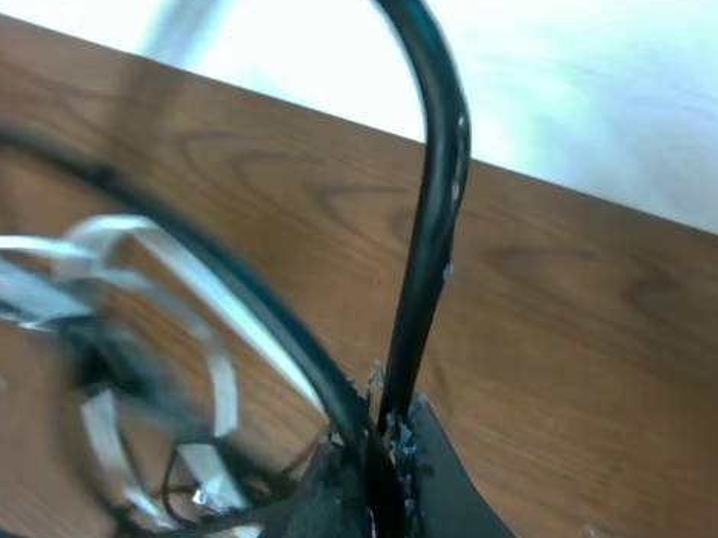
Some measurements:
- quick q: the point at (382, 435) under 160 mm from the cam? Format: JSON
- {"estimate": true}
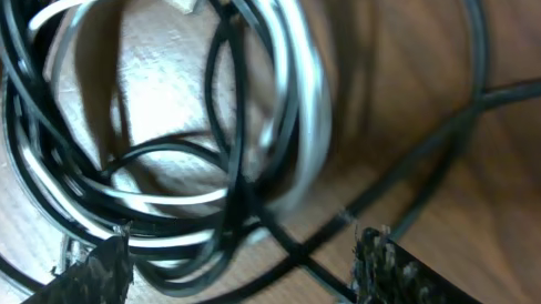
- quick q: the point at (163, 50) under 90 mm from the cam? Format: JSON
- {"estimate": false}
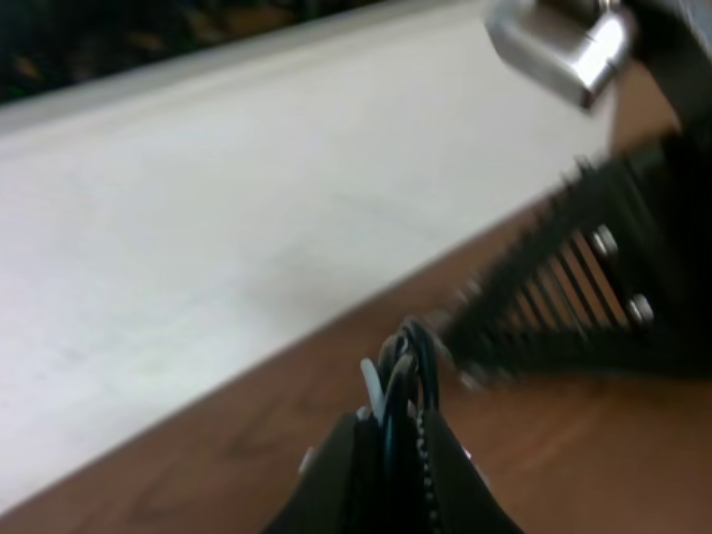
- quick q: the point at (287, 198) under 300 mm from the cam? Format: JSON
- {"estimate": false}
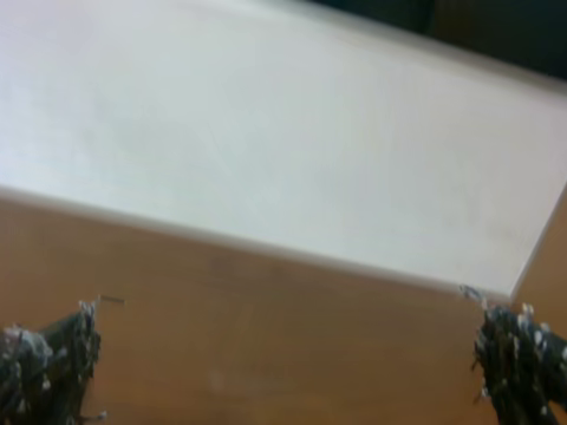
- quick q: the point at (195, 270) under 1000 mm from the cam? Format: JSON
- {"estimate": true}
